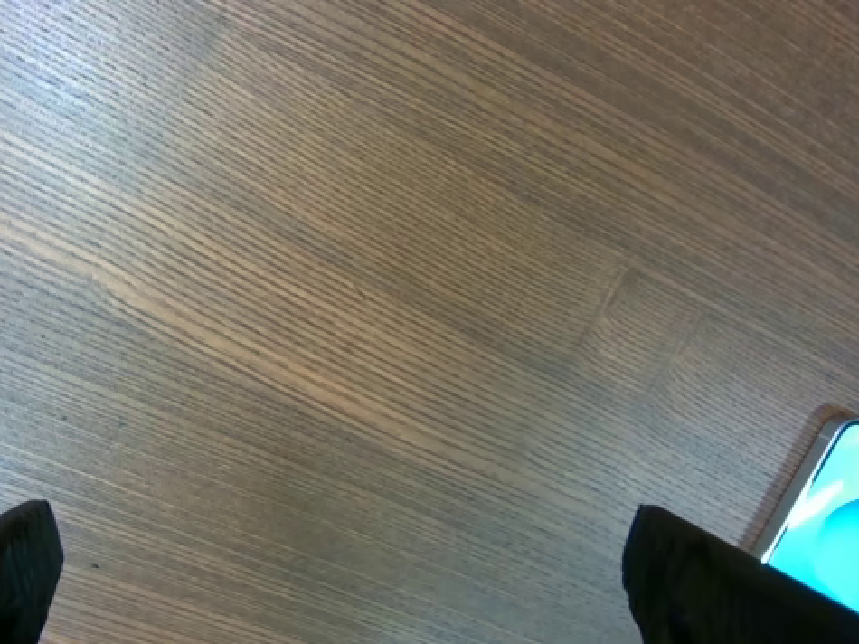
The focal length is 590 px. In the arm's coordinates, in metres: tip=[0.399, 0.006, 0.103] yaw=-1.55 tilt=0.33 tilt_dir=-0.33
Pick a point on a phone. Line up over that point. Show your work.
Phone: pixel (843, 541)
Spot straight below the gripper: (312, 376)
Offset right in the picture ≈ 0.218 m
Offset up in the picture ≈ -0.073 m
Picture right, in the arm's axes = (cos(yaw), sin(yaw)) = (cos(-1.55), sin(-1.55)) = (0.021, -1.000)
Picture up, in the arm's axes = (-sin(yaw), cos(yaw)) = (1.000, 0.021)
Move = offset right × picture right + offset up × picture up = 0.218 × (0.021, -1.000) + (-0.073) × (1.000, 0.021) = (-0.068, -0.220) m
Target = tip + move = (0.399, 0.006) + (-0.068, -0.220) = (0.331, -0.214) m
Length of the move = √((-0.068)² + (-0.220)²) = 0.230 m
Lined up to begin with (within 0.02 m)? 0.230 ≥ 0.02, so no
